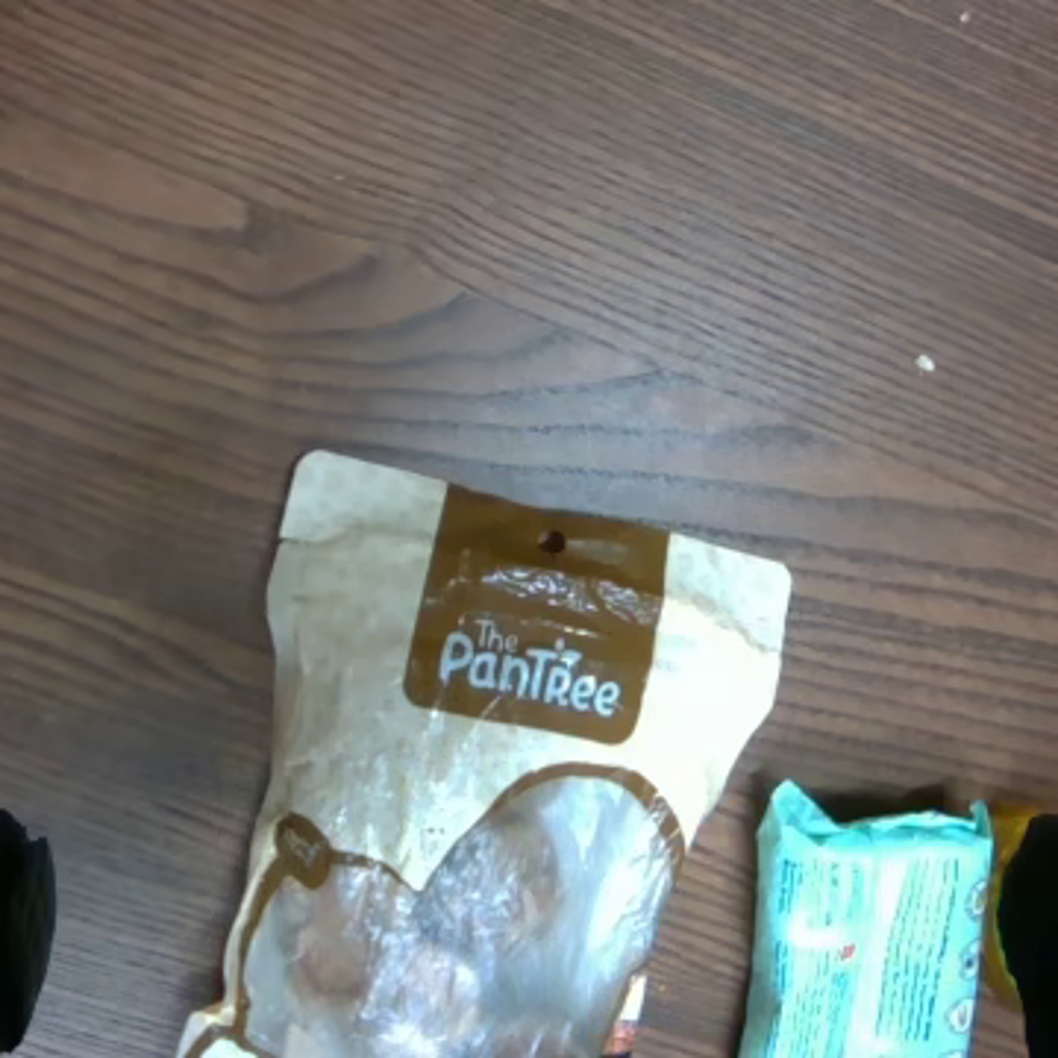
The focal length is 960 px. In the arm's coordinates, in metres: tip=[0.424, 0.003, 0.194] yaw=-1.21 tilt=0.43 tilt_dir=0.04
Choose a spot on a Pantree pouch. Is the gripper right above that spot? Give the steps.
Pantree pouch: pixel (530, 650)
Going straight down, the gripper lands at: (404, 622)
Offset right in the picture: about 0.035 m
Offset up in the picture: about -0.009 m
Picture right, in the arm's axes = (cos(yaw), sin(yaw)) = (cos(-1.21), sin(-1.21)) = (0.353, -0.936)
Picture up, in the arm's axes = (-sin(yaw), cos(yaw)) = (0.936, 0.353)
Move = offset right * picture right + offset up * picture up = 0.035 * (0.353, -0.936) + (-0.009) * (0.936, 0.353) = (0.004, -0.036) m
Goal = tip + move = (0.424, 0.003) + (0.004, -0.036) = (0.428, -0.033) m
Length of the move = sqrt(0.004^2 + (-0.036)^2) = 0.036 m
Lined up (within 0.02 m)? 0.036 >= 0.02, so no
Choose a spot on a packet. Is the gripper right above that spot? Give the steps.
Packet: pixel (877, 886)
Going straight down, the gripper lands at: (404, 622)
Offset right in the picture: about 0.144 m
Offset up in the picture: about -0.082 m
Picture right, in the arm's axes = (cos(yaw), sin(yaw)) = (cos(-1.21), sin(-1.21)) = (0.353, -0.936)
Picture up, in the arm's axes = (-sin(yaw), cos(yaw)) = (0.936, 0.353)
Move = offset right * picture right + offset up * picture up = 0.144 * (0.353, -0.936) + (-0.082) * (0.936, 0.353) = (-0.026, -0.164) m
Goal = tip + move = (0.424, 0.003) + (-0.026, -0.164) = (0.398, -0.161) m
Length of the move = sqrt((-0.026)^2 + (-0.164)^2) = 0.166 m
Lined up (within 0.02 m)? 0.166 >= 0.02, so no
